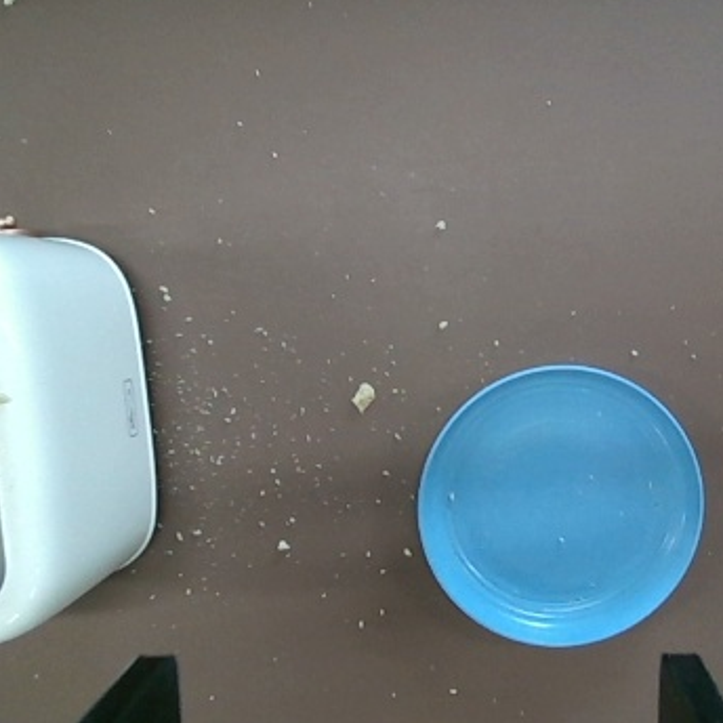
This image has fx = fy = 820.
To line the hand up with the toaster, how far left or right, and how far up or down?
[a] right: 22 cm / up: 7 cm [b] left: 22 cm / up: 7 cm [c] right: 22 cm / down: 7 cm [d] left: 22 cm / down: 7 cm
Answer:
b
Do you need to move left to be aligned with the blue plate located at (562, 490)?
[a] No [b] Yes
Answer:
a
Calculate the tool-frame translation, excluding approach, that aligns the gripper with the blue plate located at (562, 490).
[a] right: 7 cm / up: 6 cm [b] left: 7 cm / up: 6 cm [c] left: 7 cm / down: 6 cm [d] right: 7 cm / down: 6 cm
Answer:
d
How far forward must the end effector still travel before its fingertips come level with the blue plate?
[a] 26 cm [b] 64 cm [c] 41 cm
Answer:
c
